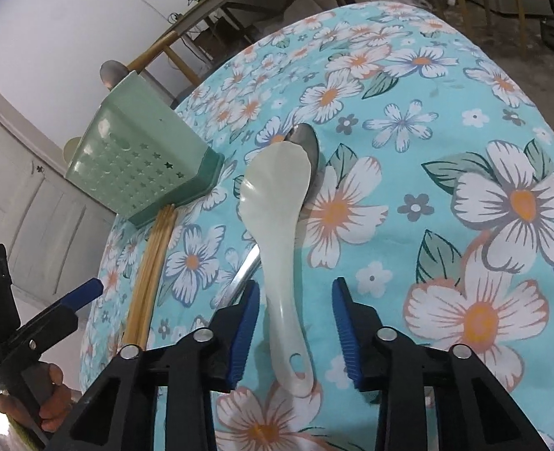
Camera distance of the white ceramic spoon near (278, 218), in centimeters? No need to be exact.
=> 16cm.
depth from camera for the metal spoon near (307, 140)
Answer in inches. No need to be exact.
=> 6in.
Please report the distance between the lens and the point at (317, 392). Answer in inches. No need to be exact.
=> 4in.
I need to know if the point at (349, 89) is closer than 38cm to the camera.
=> Yep.
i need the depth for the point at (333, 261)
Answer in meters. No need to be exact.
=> 0.13m.
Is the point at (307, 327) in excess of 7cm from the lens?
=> Yep.
